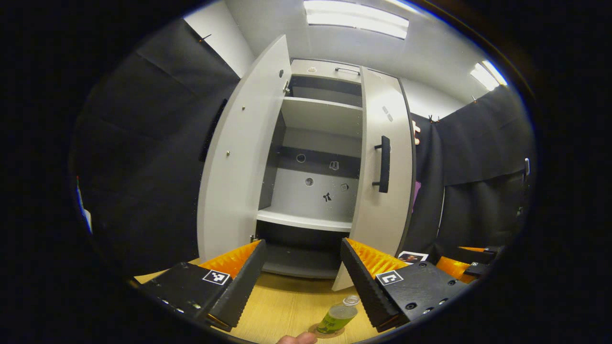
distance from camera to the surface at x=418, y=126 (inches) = 36.2
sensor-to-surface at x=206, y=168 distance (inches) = 6.9
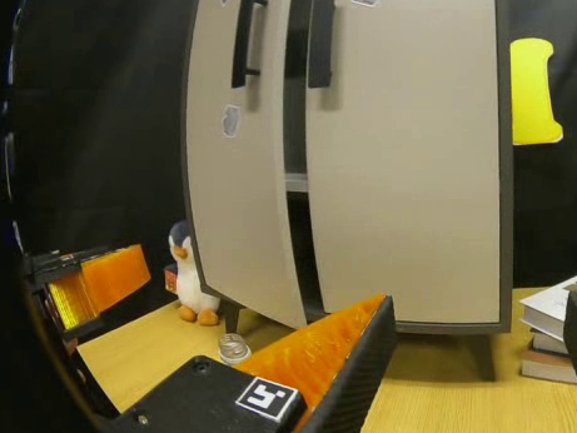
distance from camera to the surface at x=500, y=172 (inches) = 13.6
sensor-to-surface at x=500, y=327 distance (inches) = 14.9
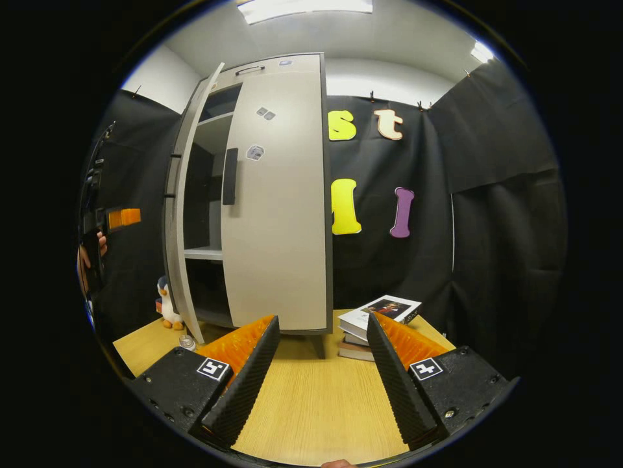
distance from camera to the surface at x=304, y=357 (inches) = 18.2
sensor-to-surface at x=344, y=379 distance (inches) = 14.0
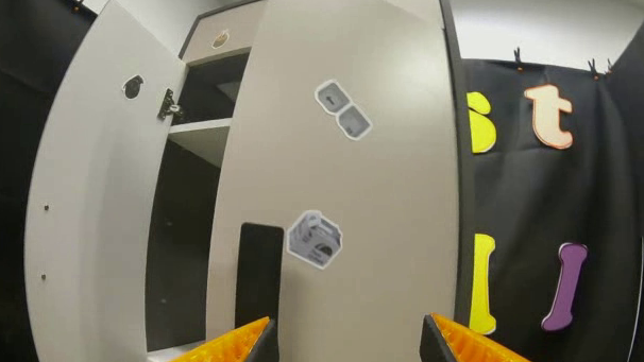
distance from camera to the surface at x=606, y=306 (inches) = 26.0
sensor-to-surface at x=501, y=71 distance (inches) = 39.0
